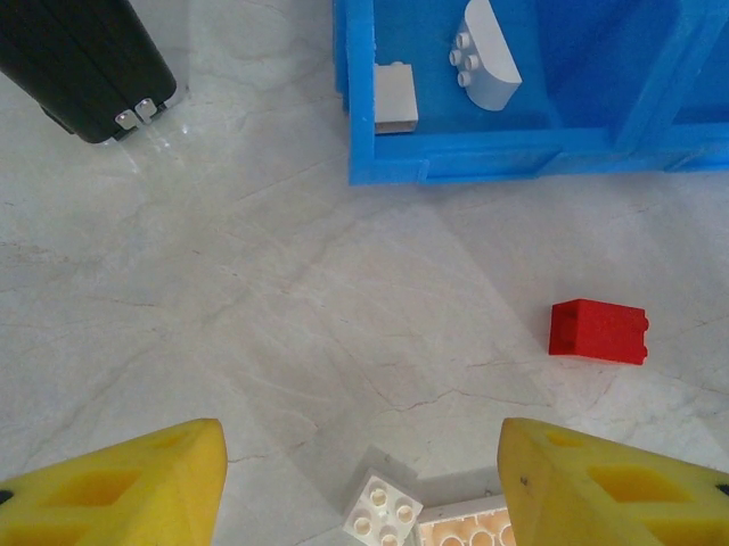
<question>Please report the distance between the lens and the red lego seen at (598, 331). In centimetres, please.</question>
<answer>It's roughly 24.3 cm from the lens.</answer>
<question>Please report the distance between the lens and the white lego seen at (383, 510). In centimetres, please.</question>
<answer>It's roughly 23.2 cm from the lens.</answer>
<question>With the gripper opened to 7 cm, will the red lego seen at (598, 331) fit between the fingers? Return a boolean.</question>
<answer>true</answer>
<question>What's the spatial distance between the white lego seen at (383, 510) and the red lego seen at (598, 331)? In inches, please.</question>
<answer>That's roughly 5.9 in.</answer>
